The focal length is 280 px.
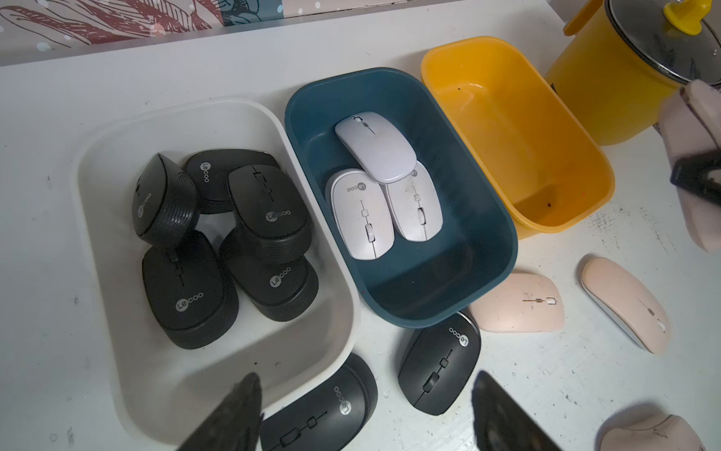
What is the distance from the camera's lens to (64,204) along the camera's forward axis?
266 mm

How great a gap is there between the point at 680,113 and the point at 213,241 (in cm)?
37.3

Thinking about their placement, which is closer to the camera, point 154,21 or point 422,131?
point 422,131

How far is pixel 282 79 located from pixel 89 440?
37.9 centimetres

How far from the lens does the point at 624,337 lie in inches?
12.51

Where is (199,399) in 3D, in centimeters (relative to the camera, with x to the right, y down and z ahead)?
(-13.1, 13.2, 22.6)

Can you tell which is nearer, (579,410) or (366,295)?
(366,295)

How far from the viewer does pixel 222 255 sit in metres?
0.252

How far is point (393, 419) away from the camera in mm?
246

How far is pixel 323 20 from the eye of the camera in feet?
1.383

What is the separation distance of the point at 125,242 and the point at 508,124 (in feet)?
1.547

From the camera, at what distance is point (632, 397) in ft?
0.959

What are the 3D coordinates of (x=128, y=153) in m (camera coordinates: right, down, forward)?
(-0.205, -0.060, 0.249)

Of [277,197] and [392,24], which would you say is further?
[392,24]

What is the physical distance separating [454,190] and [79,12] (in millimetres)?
480

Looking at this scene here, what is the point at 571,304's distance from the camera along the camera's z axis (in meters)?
0.322

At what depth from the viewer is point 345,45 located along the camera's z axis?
16.13 inches

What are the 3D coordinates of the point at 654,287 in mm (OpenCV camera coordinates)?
(380, 76, 350)

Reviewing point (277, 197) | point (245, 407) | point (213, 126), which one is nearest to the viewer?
point (245, 407)

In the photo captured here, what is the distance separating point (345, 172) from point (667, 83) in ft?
1.250

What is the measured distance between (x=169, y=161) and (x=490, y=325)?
13.34 inches

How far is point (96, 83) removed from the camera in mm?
317

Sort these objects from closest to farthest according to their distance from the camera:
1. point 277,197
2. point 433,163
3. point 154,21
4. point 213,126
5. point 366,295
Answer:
point 366,295, point 277,197, point 213,126, point 433,163, point 154,21
